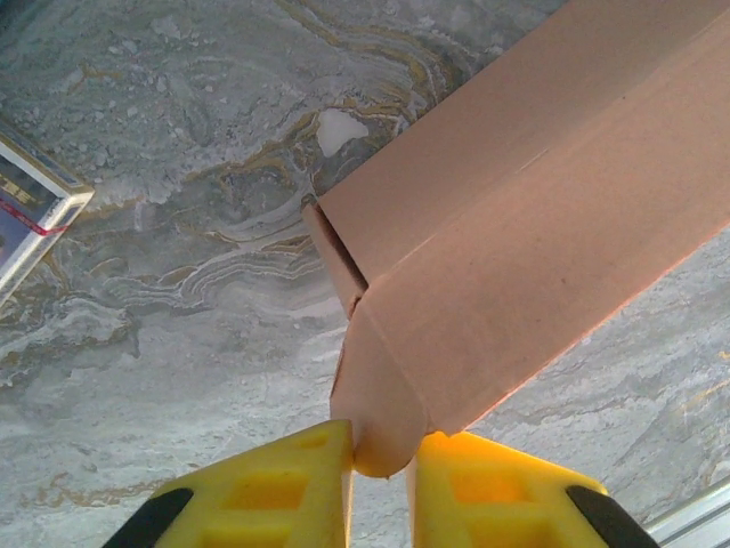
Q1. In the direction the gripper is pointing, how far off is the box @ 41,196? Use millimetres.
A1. Looks like 89 mm.

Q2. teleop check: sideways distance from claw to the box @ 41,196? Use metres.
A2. It's 0.124 m to the left.

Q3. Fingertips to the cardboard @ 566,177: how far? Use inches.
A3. I'd put it at 2.7 in.

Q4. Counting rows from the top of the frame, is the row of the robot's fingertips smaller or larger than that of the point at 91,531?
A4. The row number is smaller for the robot's fingertips.

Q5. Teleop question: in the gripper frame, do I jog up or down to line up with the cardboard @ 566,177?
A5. Go up.

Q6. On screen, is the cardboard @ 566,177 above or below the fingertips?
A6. In the camera image, the cardboard @ 566,177 is above the fingertips.

